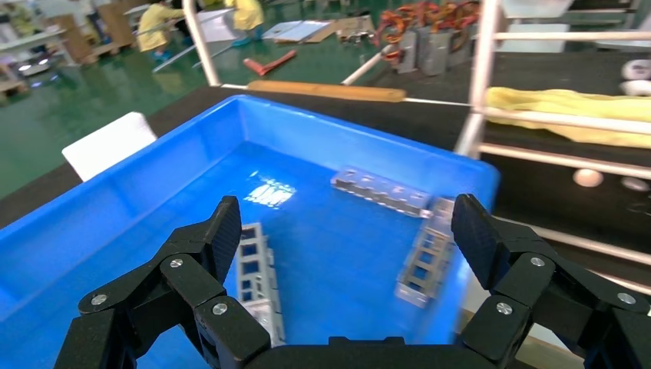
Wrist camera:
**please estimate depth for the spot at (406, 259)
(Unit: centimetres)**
about 33.9 cm

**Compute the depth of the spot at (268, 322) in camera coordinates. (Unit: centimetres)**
about 27.2 cm

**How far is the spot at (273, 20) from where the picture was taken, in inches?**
about 224.9 in

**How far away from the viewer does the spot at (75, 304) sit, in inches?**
about 12.3 in

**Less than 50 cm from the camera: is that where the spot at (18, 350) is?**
yes

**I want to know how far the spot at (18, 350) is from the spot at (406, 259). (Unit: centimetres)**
about 35.5 cm

